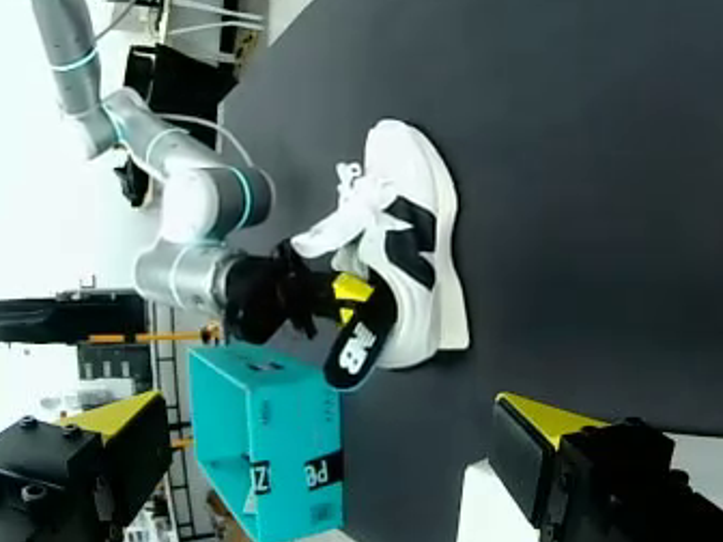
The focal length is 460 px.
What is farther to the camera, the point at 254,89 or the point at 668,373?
the point at 254,89

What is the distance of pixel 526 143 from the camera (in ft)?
1.358

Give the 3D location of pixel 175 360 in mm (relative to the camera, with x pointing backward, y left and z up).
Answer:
(-3384, 1474, -739)

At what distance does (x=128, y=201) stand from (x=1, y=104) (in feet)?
4.452

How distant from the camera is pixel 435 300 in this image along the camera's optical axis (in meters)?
0.489

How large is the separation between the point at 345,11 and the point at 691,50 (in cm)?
57.1

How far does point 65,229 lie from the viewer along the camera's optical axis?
9.322ft

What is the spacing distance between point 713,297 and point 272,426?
58.7cm

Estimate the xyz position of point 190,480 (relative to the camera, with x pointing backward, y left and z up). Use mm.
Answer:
(-3419, 1425, -1836)

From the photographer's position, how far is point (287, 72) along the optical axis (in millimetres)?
863

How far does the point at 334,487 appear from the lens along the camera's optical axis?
70.4cm

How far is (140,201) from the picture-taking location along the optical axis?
2845 mm

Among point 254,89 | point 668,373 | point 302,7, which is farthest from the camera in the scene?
point 302,7

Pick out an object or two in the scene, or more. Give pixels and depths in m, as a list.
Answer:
- white shoe (412, 244): 0.485 m

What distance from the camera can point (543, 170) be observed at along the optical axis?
1.314ft

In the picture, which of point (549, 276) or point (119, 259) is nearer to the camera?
point (549, 276)

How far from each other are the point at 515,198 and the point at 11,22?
406.2cm

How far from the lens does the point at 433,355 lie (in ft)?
1.760
